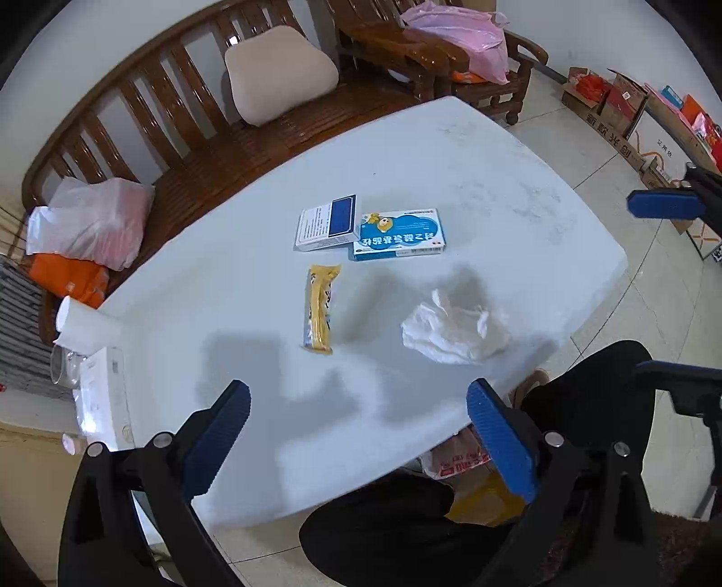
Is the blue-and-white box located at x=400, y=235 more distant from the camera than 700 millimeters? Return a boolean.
false
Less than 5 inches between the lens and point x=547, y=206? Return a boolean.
false
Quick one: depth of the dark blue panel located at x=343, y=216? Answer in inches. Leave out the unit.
13.1
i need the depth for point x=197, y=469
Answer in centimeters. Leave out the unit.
6.3
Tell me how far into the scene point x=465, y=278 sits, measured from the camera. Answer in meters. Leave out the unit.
0.321
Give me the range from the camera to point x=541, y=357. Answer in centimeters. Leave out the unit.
27.7
